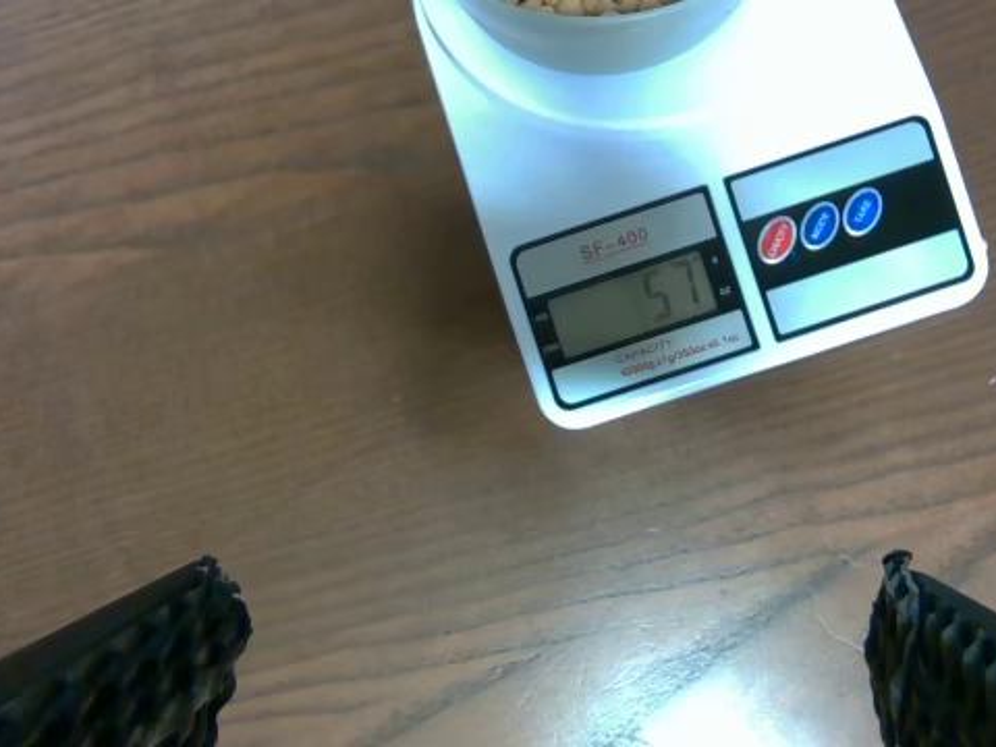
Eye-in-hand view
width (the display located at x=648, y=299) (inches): 0.8
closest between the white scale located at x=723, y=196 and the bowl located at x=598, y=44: bowl
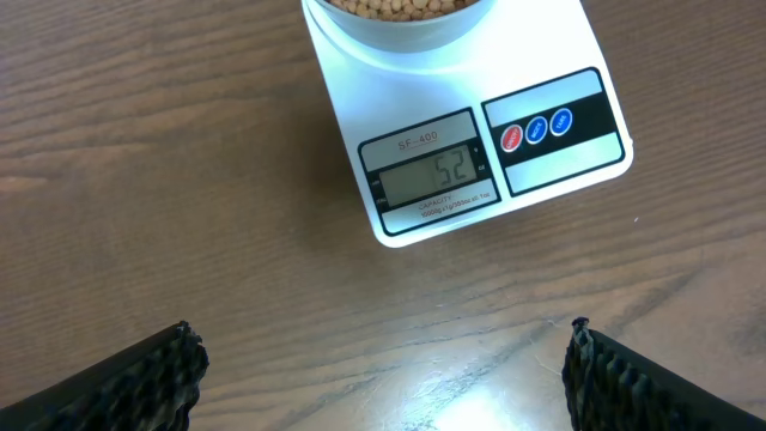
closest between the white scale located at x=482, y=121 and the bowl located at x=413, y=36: bowl
